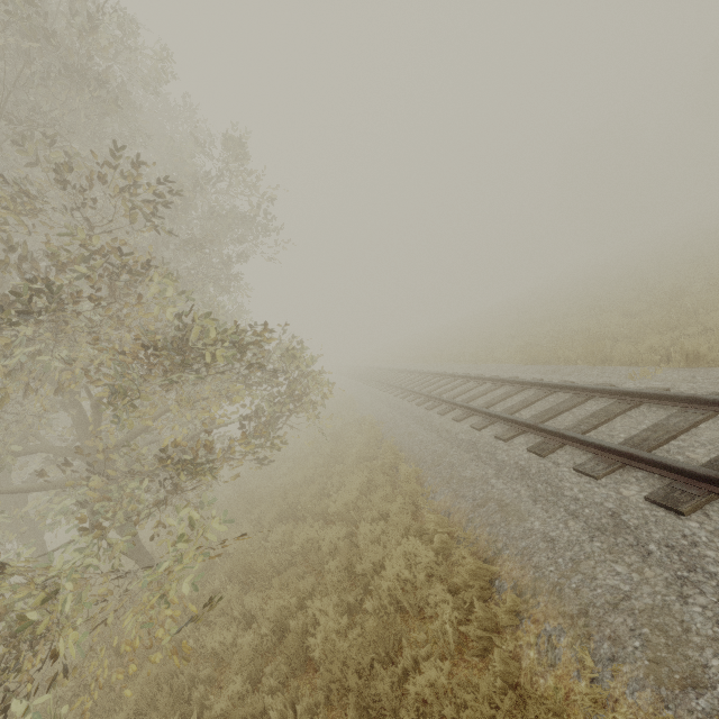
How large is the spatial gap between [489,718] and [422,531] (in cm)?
302

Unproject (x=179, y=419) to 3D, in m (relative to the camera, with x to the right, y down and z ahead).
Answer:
(-5.20, 1.73, 10.37)

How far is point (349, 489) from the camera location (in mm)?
8219

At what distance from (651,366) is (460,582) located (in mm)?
6657

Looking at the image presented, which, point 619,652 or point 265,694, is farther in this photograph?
point 265,694

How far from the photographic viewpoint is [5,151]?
27.2ft

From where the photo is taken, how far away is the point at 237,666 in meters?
4.61

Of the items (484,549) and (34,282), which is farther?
(484,549)

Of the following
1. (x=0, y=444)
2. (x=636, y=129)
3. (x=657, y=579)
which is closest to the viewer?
(x=657, y=579)

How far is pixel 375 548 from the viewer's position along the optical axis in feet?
18.9

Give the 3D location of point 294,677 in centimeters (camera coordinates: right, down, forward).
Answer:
(-81, 402, 454)

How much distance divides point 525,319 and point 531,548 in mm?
20497

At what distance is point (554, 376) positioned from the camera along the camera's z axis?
9180 millimetres

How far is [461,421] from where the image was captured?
348 inches

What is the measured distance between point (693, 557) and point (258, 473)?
12.1 metres

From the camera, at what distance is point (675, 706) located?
2375 millimetres

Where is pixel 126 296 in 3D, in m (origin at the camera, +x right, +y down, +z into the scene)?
(-3.93, -1.07, 6.06)

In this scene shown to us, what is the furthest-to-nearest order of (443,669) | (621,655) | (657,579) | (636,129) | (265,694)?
(636,129)
(265,694)
(443,669)
(657,579)
(621,655)

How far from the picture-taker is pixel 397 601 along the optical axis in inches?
190

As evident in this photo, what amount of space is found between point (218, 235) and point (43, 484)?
7.29m

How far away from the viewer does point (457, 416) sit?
9.16 metres

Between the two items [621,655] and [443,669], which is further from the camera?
[443,669]
